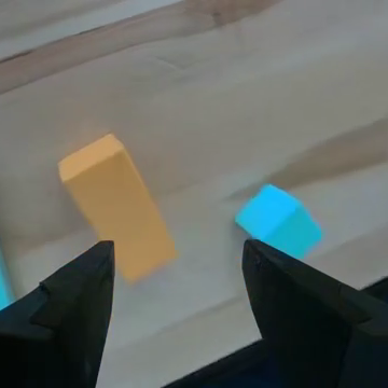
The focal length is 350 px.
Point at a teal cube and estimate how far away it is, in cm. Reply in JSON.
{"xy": [278, 220], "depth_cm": 18.0}
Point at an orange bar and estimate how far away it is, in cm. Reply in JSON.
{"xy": [118, 205], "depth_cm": 15.0}
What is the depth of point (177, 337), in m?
0.24
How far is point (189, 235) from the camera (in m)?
0.21
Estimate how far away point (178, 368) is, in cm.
25.0
